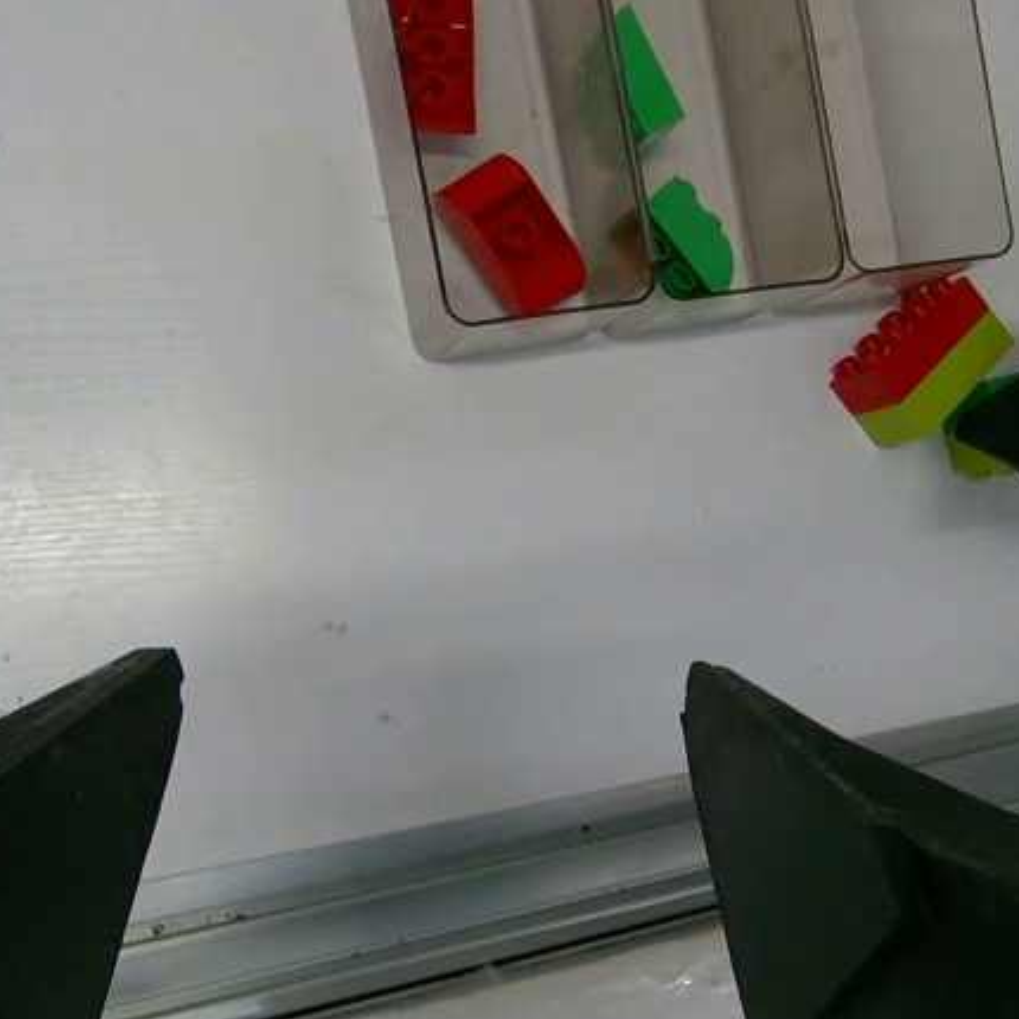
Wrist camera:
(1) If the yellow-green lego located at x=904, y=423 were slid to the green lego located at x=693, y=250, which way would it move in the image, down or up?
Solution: up
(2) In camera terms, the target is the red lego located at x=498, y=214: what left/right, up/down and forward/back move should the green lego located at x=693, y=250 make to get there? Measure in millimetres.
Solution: left: 75, up: 11, back: 7
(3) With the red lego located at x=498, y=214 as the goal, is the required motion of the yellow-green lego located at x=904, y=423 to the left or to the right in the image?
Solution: left
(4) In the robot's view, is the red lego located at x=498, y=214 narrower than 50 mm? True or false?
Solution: True.
